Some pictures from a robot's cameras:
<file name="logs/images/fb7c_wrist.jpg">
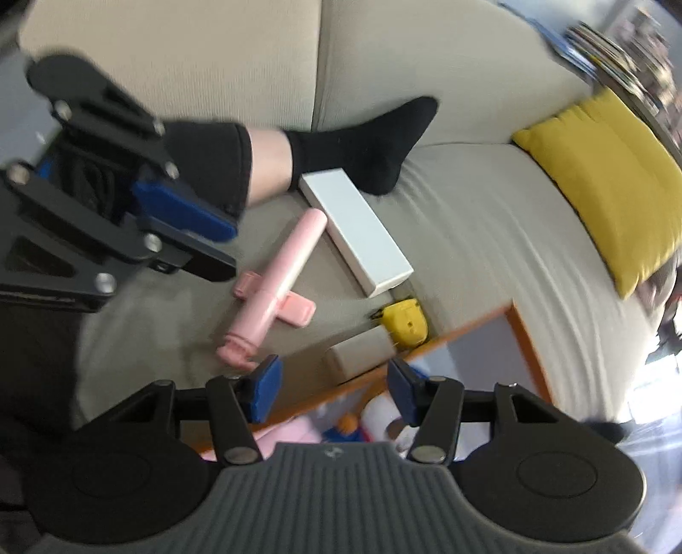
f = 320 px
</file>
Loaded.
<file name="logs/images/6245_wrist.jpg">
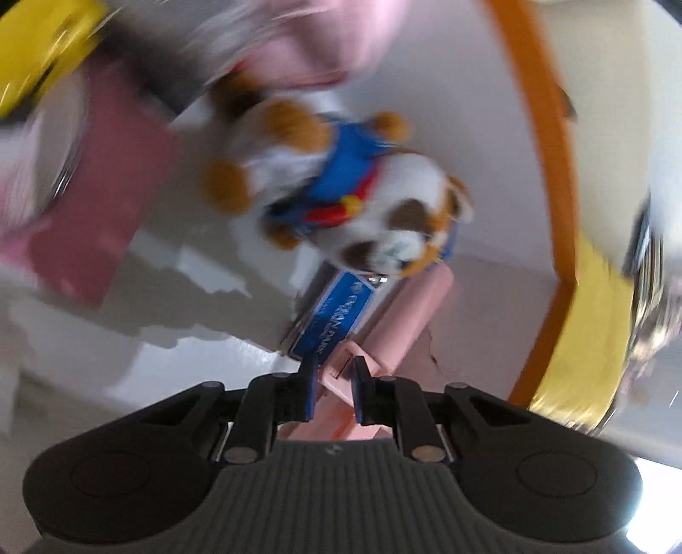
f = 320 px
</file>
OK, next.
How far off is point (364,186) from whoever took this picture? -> 0.136 m
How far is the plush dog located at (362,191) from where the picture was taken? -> 0.136 m
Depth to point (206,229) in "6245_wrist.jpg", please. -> 0.157 m
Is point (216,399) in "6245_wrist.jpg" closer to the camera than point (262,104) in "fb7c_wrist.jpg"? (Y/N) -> Y
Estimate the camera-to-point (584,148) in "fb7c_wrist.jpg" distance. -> 0.532 m
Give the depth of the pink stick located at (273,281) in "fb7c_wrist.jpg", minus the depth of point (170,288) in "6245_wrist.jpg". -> 0.127 m
